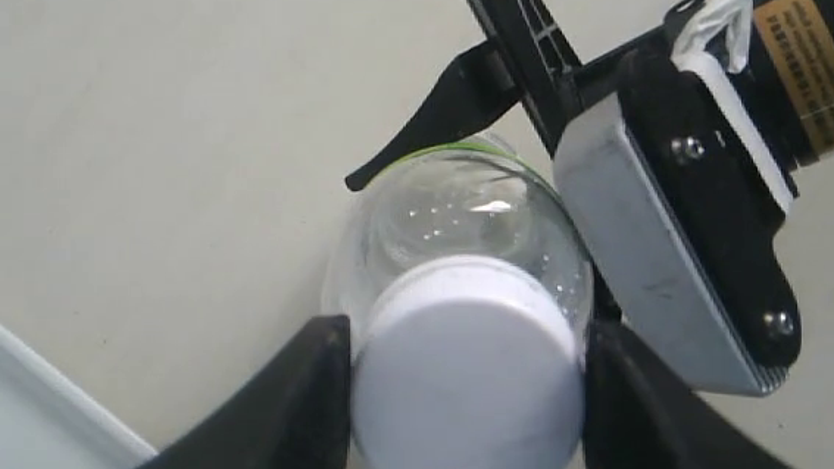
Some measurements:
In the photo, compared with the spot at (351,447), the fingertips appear higher.
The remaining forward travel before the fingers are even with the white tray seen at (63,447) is 165 mm.
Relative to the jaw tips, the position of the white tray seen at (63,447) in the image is lower.
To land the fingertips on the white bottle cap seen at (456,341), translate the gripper 3 mm left, 11 mm up and 8 mm back.
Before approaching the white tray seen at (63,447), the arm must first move 183 mm left and 156 mm down.
